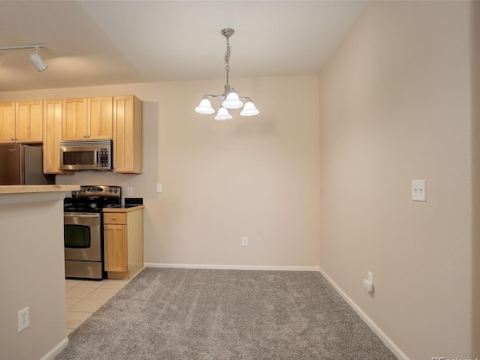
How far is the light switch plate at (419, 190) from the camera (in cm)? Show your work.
Edge pixels: (418, 179), (418, 201)
Physical span ≈ 12.8 cm
Apparent span = 201 − 179 = 22 px
Focal length ≈ 250 px
Depth = focal length × physical span / apparent span = 250 × 12.8 / 22 = 145.5 cm
